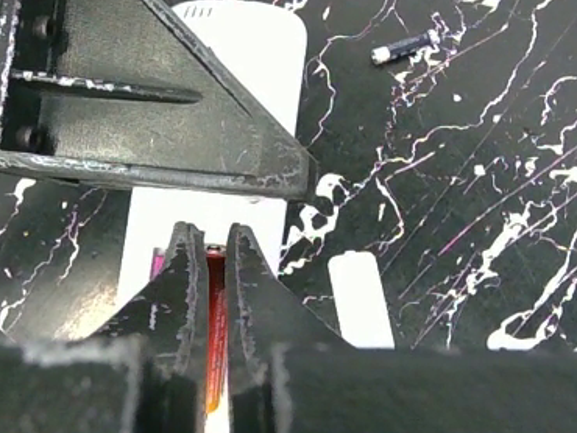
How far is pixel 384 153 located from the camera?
0.384 m

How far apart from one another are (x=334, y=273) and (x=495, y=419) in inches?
13.10

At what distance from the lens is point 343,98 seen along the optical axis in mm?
393

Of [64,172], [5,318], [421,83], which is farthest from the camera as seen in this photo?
[421,83]

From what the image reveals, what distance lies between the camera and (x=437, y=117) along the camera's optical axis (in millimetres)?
389

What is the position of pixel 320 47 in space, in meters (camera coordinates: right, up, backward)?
(0.021, 0.112, -0.401)

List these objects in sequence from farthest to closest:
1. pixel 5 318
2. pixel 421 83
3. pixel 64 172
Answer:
1. pixel 421 83
2. pixel 5 318
3. pixel 64 172

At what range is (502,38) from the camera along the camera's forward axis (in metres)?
0.401

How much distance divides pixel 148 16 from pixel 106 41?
1.4 centimetres

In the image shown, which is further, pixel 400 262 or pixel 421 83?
pixel 421 83

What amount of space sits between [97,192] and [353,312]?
6.83 inches

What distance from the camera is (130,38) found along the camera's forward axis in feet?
0.525

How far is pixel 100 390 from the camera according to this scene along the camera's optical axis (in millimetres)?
33

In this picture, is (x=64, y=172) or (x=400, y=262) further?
(x=400, y=262)

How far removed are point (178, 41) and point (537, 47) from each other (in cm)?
31.3

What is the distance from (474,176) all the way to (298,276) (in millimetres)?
123

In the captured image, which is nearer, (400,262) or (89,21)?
(89,21)

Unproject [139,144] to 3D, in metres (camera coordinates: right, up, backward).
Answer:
(-0.040, 0.019, -0.158)

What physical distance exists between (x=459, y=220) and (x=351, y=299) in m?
0.080

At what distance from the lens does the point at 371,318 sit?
358 millimetres

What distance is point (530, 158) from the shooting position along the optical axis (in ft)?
1.256

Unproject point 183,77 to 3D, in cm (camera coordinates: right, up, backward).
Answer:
(-2.8, 3.7, -15.8)

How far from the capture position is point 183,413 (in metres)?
0.048
